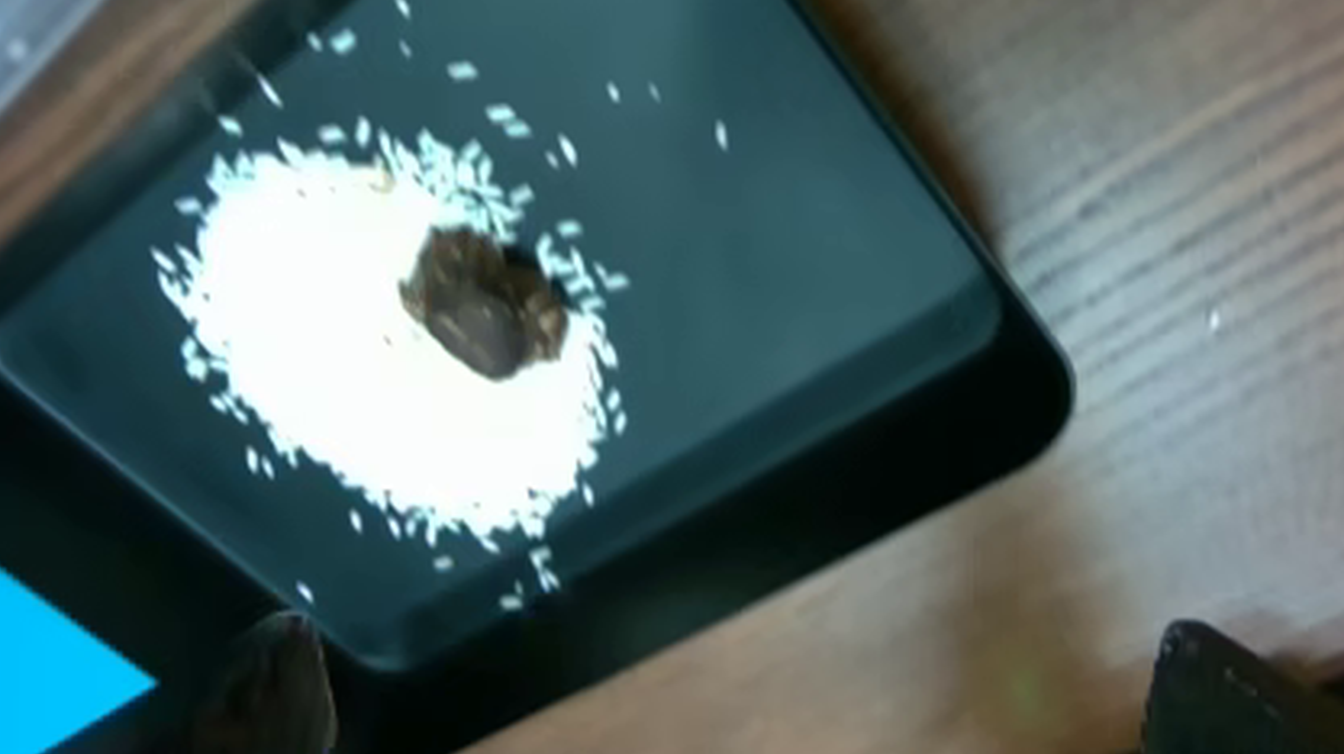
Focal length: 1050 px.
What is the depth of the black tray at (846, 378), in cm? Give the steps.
Physical span ≈ 19.8 cm
Opposite edges: (198, 66), (720, 618)
Apparent span = √((720 - 198)² + (618 - 66)²) = 760 px
Distance from the camera = focal length × physical span / apparent span = 1050 × 19.8 / 760 = 27.4 cm
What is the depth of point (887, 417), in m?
0.290
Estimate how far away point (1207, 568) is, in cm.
31.6
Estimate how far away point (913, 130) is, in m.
0.254
